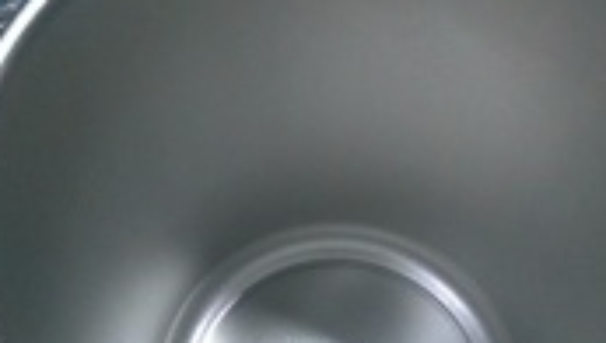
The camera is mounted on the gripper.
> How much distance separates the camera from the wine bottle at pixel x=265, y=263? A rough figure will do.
not in frame
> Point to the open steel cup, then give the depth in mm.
x=380, y=236, 118 millimetres
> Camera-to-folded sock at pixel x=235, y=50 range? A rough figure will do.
not visible
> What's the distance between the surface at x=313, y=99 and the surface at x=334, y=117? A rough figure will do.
about 4 millimetres
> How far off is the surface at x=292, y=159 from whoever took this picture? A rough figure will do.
about 108 millimetres
